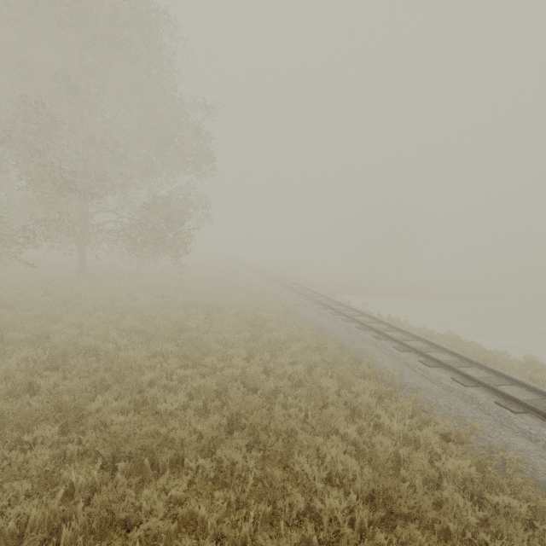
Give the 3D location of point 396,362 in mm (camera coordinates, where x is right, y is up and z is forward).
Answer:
(4258, -3079, 9430)

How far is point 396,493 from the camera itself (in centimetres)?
398

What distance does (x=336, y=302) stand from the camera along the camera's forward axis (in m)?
18.2

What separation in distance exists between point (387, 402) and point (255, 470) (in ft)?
14.1

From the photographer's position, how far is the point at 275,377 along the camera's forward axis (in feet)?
25.8

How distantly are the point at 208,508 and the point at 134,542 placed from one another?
102 cm

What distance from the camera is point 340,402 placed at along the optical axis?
6625mm

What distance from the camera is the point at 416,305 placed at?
29.5 meters

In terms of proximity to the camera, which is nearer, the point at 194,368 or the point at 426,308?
the point at 194,368

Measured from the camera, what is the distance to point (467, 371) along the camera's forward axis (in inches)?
355

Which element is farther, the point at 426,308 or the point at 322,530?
the point at 426,308

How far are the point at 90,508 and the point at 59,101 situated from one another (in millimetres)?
18274

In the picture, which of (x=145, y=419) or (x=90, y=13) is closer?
(x=145, y=419)

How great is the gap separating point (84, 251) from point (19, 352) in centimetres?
1230

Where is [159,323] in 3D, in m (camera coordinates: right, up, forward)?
(-4.33, -1.94, 10.45)

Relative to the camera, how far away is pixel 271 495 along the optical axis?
4.04 m

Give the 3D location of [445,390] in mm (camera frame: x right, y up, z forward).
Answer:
(4894, -3323, 7734)

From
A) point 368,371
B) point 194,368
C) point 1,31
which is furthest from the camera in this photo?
point 1,31

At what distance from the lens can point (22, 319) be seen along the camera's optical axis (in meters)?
9.24

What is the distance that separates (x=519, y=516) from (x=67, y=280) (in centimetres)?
2067

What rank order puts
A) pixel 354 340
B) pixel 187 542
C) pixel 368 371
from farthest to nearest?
pixel 354 340 > pixel 368 371 > pixel 187 542

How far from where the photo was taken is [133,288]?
1585cm
